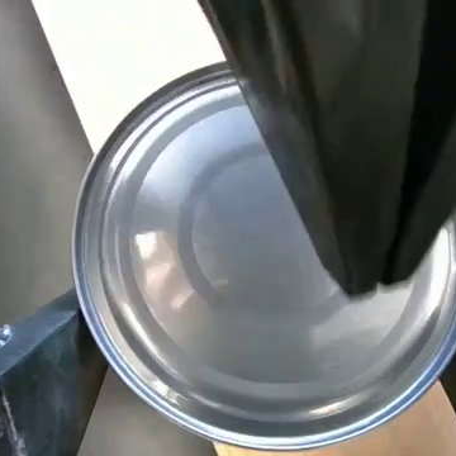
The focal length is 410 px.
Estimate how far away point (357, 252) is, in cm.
6.0
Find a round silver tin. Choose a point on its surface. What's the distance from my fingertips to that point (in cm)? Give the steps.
Where the fingertips would meet: pixel (275, 298), depth: about 10.9 cm
Round silver tin: pixel (279, 365), depth: about 9.1 cm
Forward = object depth - fingertip depth = 9.1 - 10.9 = -1.8 cm
Right of the fingertips: about -0.1 cm
Down from the fingertips: about 1.2 cm
Distance = sqrt(forward^2 + right^2 + down^2) = sqrt((-1.8)^2 + (-0.1)^2 + 1.2^2) = 2.2 cm
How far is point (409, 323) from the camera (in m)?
0.088
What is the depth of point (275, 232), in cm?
9.7
